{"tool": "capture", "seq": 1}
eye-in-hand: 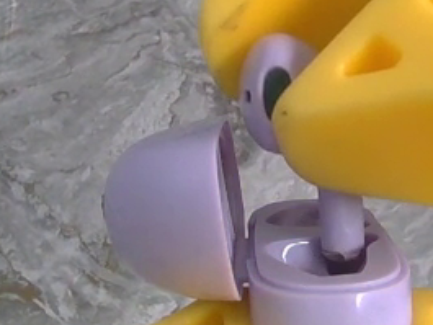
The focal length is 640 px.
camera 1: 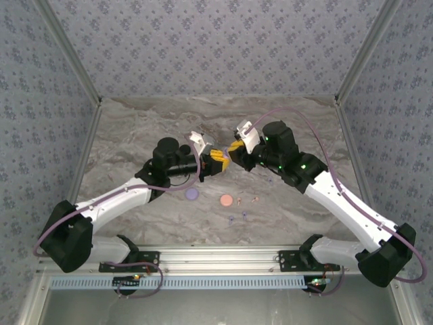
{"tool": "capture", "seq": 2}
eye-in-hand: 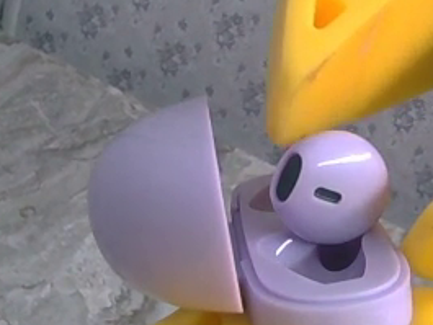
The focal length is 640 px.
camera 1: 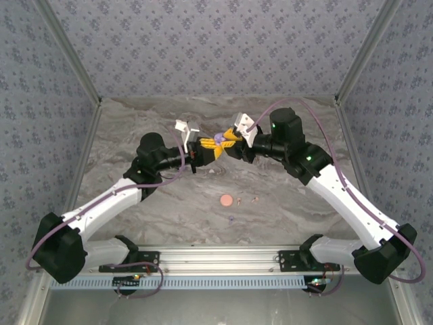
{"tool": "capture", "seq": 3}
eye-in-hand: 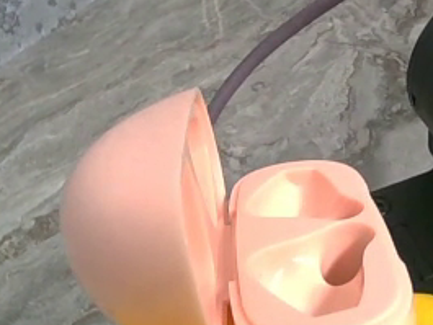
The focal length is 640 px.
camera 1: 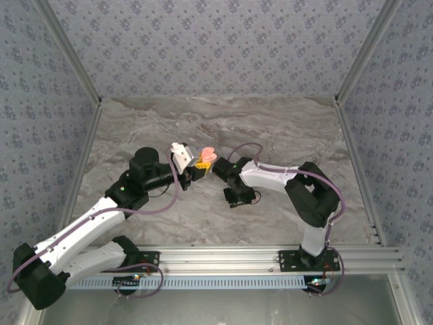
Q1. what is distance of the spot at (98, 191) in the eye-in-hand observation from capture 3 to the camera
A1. It's 7.0 cm away.

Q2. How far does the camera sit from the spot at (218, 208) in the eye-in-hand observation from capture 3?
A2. Maybe 8.8 cm.

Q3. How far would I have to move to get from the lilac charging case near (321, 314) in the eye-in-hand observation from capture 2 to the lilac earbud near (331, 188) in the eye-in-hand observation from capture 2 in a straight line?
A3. Best guess: 1.8 cm.

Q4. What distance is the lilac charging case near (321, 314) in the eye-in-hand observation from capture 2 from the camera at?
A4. Somewhere near 7.2 cm.

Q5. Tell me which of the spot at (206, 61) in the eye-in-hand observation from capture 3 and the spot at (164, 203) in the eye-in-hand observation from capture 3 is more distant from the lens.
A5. The spot at (206, 61) in the eye-in-hand observation from capture 3, it's more distant.

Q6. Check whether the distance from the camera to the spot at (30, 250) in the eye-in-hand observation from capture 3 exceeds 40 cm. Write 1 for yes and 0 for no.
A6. 1

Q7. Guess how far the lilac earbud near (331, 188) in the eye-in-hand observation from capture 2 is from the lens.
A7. Looks like 8.3 cm.

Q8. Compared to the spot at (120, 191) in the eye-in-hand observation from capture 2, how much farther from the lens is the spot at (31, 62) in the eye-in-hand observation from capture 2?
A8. The spot at (31, 62) in the eye-in-hand observation from capture 2 is 68.8 cm farther back.

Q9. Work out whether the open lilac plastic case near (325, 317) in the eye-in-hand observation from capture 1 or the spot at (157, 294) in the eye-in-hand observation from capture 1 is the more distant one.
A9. The spot at (157, 294) in the eye-in-hand observation from capture 1 sits farther back.

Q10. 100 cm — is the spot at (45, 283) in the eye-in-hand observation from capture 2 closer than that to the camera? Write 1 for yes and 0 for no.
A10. 1

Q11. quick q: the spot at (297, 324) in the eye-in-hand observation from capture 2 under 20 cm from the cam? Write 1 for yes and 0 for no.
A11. 1

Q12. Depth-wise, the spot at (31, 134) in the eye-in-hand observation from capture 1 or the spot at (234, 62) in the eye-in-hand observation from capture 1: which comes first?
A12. Going with the spot at (234, 62) in the eye-in-hand observation from capture 1.

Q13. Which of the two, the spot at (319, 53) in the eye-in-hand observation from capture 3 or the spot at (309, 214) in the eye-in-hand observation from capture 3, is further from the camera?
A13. The spot at (319, 53) in the eye-in-hand observation from capture 3 is deeper.

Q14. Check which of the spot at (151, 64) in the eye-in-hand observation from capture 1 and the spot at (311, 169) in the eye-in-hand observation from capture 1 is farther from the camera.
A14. Probably the spot at (151, 64) in the eye-in-hand observation from capture 1.

